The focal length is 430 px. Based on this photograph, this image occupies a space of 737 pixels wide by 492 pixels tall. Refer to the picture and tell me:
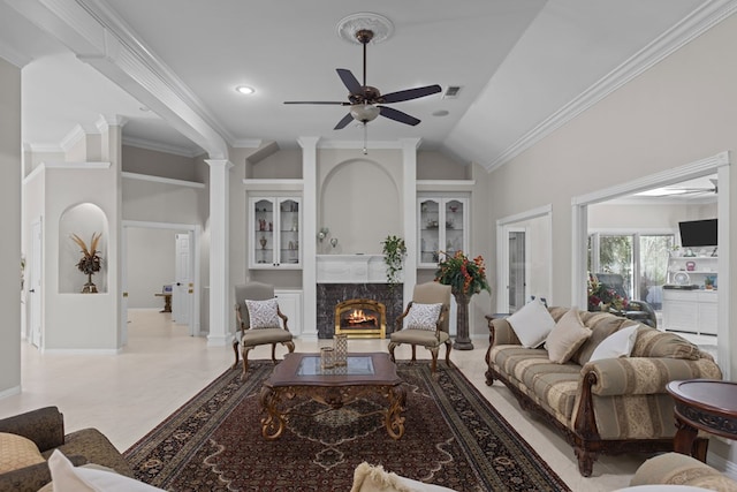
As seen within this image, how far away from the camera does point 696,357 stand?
107 inches

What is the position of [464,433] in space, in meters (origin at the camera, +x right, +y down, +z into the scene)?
(0.74, 1.44, 3.33)

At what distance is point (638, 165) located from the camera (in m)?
3.50

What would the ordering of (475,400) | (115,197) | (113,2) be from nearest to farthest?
(113,2)
(475,400)
(115,197)

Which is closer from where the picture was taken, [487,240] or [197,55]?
[197,55]

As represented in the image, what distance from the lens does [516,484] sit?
8.48 feet

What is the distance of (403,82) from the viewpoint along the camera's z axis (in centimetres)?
489

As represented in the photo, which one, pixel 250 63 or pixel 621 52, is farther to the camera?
pixel 250 63

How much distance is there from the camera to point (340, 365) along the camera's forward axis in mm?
3588

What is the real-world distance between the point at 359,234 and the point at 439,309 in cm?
263

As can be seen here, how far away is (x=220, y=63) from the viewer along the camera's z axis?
14.4ft

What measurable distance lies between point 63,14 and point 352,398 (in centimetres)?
338

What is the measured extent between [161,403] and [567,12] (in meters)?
4.85

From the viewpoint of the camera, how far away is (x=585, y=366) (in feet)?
8.94

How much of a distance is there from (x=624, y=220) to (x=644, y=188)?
18.1 ft

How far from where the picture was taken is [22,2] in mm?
2738

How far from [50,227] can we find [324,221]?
4033mm

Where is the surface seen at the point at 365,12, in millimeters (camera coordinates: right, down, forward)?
(-23, -1895, 3506)

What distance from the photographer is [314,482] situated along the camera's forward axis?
8.50 ft

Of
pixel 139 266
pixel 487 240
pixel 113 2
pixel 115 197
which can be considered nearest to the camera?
pixel 113 2

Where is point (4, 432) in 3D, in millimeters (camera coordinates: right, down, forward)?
(-1552, 794, 1841)

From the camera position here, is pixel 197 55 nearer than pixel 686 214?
Yes

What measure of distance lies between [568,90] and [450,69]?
1.20 meters
